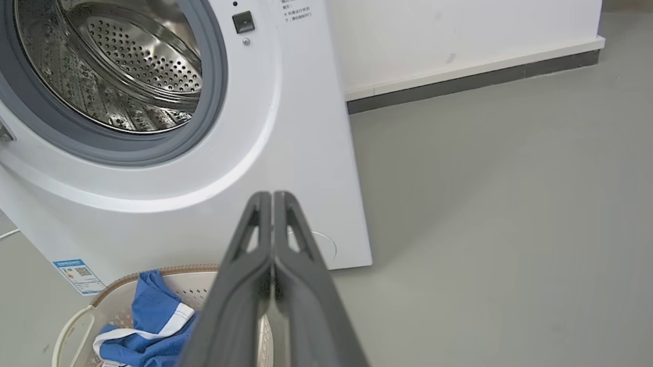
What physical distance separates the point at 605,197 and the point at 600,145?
0.519 ft

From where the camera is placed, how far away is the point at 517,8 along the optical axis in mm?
1025

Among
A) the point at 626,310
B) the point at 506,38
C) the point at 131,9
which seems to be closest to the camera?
the point at 626,310

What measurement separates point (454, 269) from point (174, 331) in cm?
48.2

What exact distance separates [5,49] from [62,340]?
0.43 meters

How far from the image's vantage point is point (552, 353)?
1.897ft

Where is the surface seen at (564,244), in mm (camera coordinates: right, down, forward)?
(396, 102, 712)

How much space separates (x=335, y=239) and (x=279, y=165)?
0.18m

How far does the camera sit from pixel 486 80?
1134 mm

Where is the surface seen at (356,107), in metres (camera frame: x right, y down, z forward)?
(0.083, -0.222, 1.146)

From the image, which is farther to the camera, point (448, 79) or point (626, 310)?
point (448, 79)

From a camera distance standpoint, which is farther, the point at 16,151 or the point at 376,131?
the point at 376,131

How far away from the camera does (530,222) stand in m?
0.76

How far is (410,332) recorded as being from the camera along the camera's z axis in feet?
2.08

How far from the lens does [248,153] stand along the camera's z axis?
1.814 feet

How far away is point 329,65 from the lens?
1.513ft

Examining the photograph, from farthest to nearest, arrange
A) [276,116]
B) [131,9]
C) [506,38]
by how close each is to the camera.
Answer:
[506,38], [131,9], [276,116]

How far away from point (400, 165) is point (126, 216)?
0.62m

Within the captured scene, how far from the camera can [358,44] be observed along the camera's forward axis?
3.427 ft

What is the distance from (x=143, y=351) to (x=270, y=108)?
411 millimetres

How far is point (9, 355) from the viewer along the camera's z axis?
0.71 meters

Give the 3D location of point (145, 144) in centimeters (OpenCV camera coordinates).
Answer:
(-27.9, -6.2, 56.3)

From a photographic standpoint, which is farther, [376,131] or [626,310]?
[376,131]
